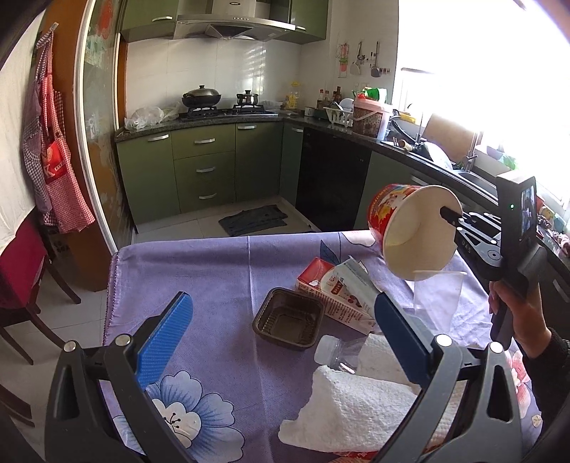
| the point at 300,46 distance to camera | 166.6 cm. |
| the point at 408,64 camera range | 103.2 cm. |
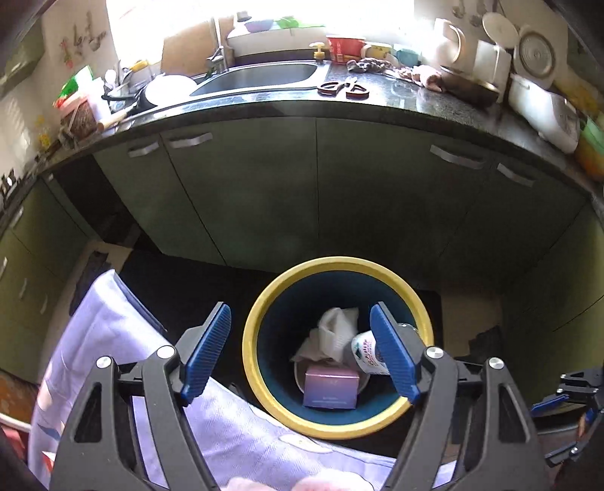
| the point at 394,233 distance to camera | 62.9 cm. |
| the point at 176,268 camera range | 106.8 cm. |
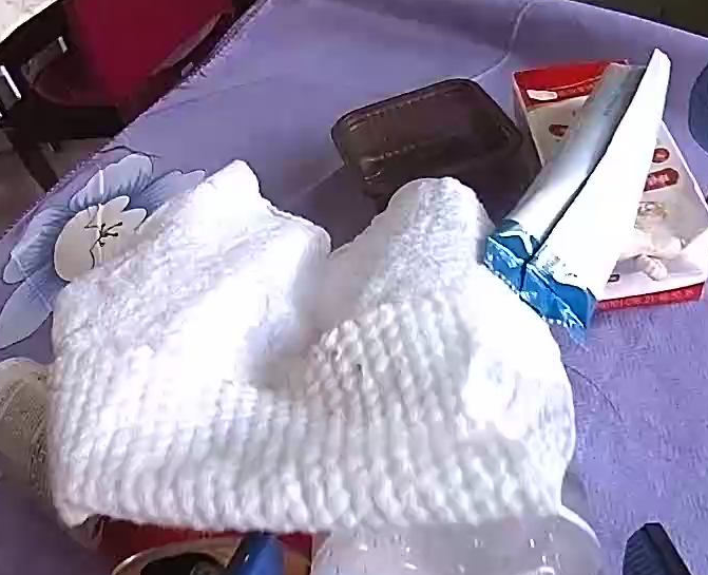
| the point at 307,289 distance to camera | 16.2 cm. |
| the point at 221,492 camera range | 11.0 cm. |
